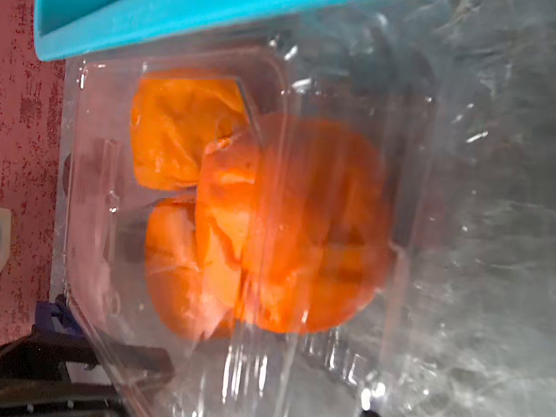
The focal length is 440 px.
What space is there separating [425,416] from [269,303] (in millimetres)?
69

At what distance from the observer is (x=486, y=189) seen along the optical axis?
0.527 ft

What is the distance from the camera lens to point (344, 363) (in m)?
0.206

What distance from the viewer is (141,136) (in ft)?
0.745

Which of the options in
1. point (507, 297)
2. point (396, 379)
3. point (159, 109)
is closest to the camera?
point (507, 297)

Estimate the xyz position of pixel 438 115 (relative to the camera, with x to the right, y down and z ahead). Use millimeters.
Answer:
(59, -33, 174)

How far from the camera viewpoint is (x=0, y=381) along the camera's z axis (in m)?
0.185

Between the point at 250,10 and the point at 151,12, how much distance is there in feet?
0.186

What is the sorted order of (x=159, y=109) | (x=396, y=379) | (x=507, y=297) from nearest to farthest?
1. (x=507, y=297)
2. (x=396, y=379)
3. (x=159, y=109)

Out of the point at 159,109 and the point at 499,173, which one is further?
the point at 159,109

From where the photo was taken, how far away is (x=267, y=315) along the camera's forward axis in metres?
0.178

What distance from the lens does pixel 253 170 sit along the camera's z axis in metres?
0.181

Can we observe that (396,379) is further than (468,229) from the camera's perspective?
Yes

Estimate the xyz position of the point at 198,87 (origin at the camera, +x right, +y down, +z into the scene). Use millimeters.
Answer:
(-41, -56, 215)

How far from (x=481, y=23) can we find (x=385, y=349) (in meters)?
0.121

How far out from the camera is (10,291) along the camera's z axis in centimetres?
64.9

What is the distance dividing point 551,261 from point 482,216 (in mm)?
24

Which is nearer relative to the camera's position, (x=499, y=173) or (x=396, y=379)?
(x=499, y=173)

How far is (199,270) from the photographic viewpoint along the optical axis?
198 mm

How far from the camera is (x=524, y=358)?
0.495 feet

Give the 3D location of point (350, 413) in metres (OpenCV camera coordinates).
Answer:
(0.030, 0.084, 0.203)

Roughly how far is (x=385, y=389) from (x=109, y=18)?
180 millimetres

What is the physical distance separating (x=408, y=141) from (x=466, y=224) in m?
0.038
